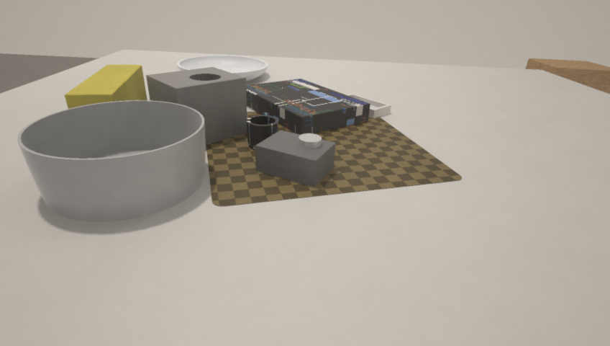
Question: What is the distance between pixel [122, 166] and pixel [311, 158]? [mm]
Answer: 161 millimeters

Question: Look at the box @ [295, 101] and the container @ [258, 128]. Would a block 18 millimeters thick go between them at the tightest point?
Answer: Yes

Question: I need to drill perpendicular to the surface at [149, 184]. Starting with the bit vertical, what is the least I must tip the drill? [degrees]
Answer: 86 degrees

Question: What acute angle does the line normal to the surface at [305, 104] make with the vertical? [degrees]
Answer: 0 degrees

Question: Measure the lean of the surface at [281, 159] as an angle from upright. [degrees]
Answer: 0 degrees

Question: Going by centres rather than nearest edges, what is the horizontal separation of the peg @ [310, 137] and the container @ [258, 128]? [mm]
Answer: 81 millimeters

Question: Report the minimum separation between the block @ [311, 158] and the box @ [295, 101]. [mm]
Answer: 60 millimeters

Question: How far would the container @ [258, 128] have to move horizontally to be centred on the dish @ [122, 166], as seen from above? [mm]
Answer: 154 millimeters

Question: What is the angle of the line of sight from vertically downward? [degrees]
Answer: 62 degrees

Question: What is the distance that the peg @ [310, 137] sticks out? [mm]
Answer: 7 millimeters

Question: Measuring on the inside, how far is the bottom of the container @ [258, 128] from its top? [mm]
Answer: 24 millimeters

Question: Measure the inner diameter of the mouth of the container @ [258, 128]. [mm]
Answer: 31 millimeters

